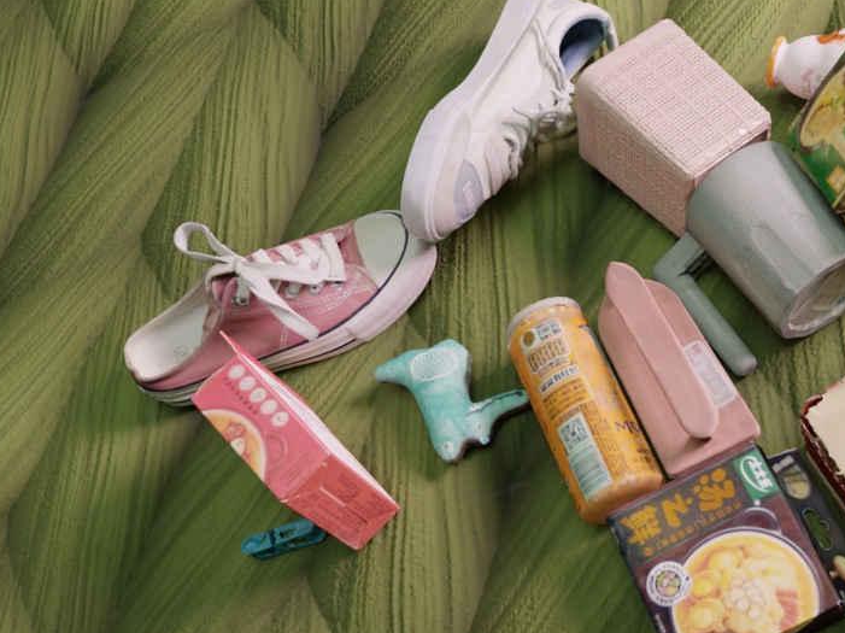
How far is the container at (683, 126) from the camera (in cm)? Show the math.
Edge pixels: (592, 63), (713, 168)
True span parallel to the image plane ~ 11.0 cm
Apparent span = sqrt((713 - 592)**2 + (168 - 63)**2) = 160 px
Focal length ~ 1110 px
Distance = focal length * true span / apparent span = 1110 * 11.0 / 160 = 76.3 cm
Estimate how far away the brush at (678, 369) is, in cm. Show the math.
Edge pixels: (614, 261), (712, 457)
True span parallel to the image plane ~ 14.1 cm
Apparent span = sqrt((712 - 614)**2 + (457 - 261)**2) = 219 px
Distance = focal length * true span / apparent span = 1110 * 14.1 / 219 = 71.5 cm
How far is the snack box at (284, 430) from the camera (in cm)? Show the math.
Edge pixels: (219, 370), (370, 539)
True span parallel to the image plane ~ 14.9 cm
Apparent span = sqrt((370 - 219)**2 + (539 - 370)**2) = 227 px
Distance = focal length * true span / apparent span = 1110 * 14.9 / 227 = 72.9 cm
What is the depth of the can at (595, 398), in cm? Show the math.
Edge pixels: (535, 303), (626, 504)
True span parallel to the image plane ~ 14.3 cm
Apparent span = sqrt((626 - 535)**2 + (504 - 303)**2) = 221 px
Distance = focal length * true span / apparent span = 1110 * 14.3 / 221 = 71.8 cm
